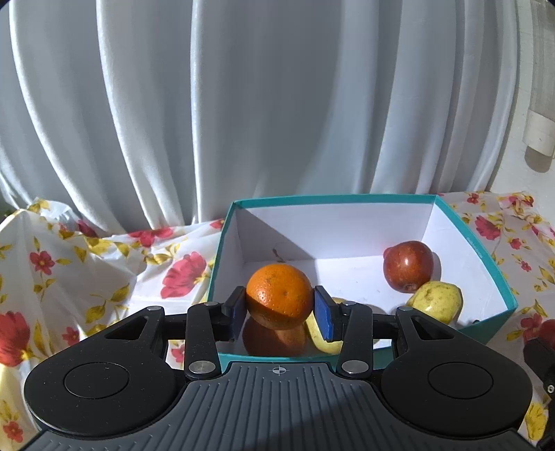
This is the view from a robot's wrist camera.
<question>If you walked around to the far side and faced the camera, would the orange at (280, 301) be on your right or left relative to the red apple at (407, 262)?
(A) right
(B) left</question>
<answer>(A) right</answer>
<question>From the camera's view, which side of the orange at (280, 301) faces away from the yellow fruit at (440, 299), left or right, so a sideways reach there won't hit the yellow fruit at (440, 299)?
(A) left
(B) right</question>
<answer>(A) left</answer>
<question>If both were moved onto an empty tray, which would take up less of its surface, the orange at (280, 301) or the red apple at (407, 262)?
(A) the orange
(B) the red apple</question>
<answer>(A) the orange</answer>
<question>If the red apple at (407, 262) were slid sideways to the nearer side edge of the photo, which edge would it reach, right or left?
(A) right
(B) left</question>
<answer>(A) right</answer>
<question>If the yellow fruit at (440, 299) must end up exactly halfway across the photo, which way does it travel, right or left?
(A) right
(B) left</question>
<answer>(B) left</answer>
